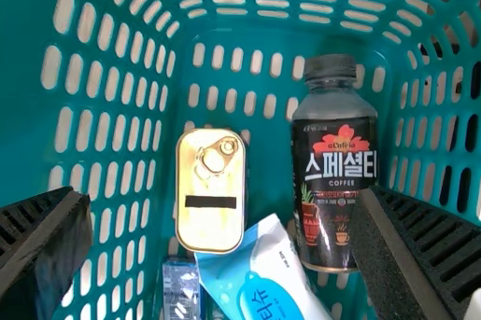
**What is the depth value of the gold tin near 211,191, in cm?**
Estimated at 29.3 centimetres.

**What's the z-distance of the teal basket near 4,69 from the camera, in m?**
Somewhere near 0.161 metres.

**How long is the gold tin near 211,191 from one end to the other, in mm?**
Around 100 millimetres, longest side.

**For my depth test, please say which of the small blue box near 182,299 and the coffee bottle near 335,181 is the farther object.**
Probably the small blue box.

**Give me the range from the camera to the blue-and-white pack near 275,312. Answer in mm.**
288 millimetres.

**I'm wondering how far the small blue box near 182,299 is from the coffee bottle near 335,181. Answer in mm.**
~177 millimetres

